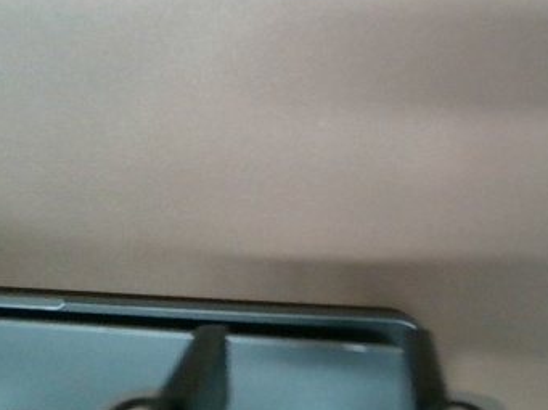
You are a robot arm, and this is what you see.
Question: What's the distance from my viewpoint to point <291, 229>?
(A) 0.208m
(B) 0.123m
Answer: (A) 0.208m

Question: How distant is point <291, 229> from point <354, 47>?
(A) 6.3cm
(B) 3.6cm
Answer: (A) 6.3cm

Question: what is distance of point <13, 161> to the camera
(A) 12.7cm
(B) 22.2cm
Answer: (B) 22.2cm

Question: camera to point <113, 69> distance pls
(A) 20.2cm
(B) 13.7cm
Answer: (A) 20.2cm

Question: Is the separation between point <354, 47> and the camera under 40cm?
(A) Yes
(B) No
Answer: (A) Yes

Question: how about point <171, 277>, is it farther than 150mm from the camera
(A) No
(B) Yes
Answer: (B) Yes

